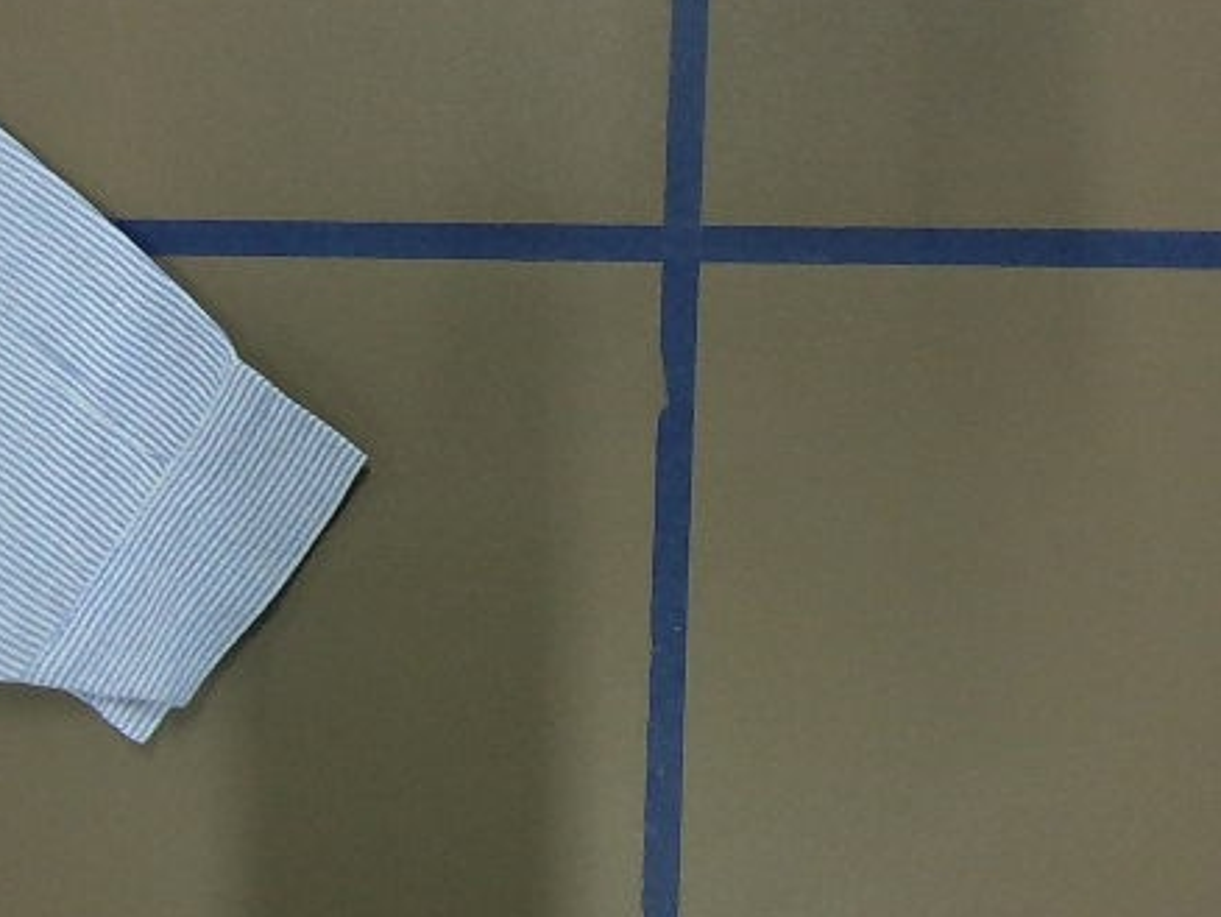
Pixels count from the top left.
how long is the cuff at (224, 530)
I'd say 102mm.
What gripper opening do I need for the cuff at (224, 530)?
I'd put it at 42mm.
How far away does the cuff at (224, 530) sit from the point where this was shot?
Its depth is about 353mm.
